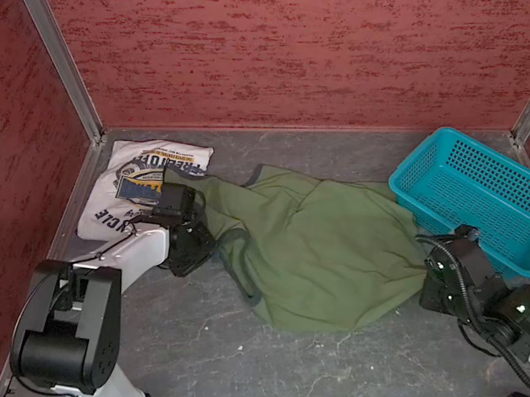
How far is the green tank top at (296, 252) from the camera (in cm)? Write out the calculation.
Edge pixels: (289, 173), (302, 331)
Real span ≈ 37.3 cm
Apparent span = sqrt((302 - 289)^2 + (331 - 173)^2) = 159 px
Focal length ≈ 440 px
Distance from the camera = focal length * real span / apparent span = 440 * 37.3 / 159 = 103.2 cm
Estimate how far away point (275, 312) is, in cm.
90.5
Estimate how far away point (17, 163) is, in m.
0.918
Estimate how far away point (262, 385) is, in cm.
82.2
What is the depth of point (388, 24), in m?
1.016
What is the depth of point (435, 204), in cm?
108.9
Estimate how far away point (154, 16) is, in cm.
99.8
